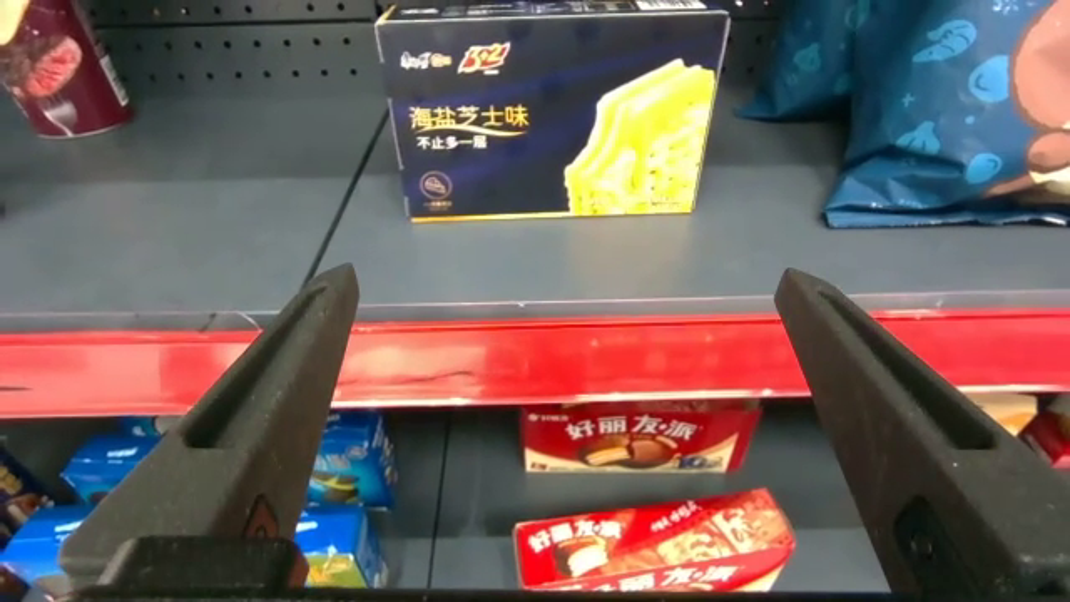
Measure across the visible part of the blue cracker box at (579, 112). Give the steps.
True size ≈ 17.9 cm
Endpoints: (388, 112), (713, 112)
Size in the image = 713 − 388 = 325 px
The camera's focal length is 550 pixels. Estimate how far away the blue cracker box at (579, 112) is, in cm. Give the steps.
Depth = focal length × true size / size in the image = 550 × 17.9 / 325 = 30.3 cm
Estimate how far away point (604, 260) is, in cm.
29.9
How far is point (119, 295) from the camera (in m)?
0.28
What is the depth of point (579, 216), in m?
0.34
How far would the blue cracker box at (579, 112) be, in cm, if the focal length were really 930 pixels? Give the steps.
Depth = focal length × true size / size in the image = 930 × 17.9 / 325 = 51.2 cm
